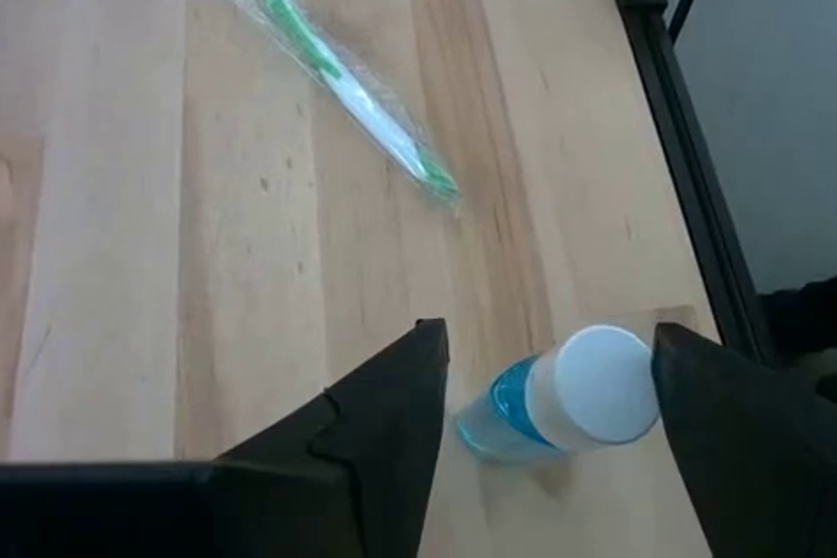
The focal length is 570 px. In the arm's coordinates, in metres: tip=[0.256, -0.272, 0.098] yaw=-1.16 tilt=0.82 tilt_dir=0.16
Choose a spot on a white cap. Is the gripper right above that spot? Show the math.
White cap: at (593, 402)
Going straight down, the gripper lands at: (551, 346)
Gap right in the picture ≈ 0.007 m
Gap up in the picture ≈ -0.011 m
Picture right, in the arm's axes = (cos(yaw), sin(yaw)) = (cos(-1.16), sin(-1.16)) = (0.399, -0.917)
Picture up, in the arm's axes = (-sin(yaw), cos(yaw)) = (0.917, 0.399)
Move = gap right × picture right + gap up × picture up = 0.007 × (0.399, -0.917) + (-0.011) × (0.917, 0.399) = (-0.007, -0.011) m
New position = tip + move = (0.256, -0.272) + (-0.007, -0.011) = (0.249, -0.283) m
Distance to move = √((-0.007)² + (-0.011)²) = 0.013 m
Lined up (within 0.02 m)? 0.013 < 0.02, so yes
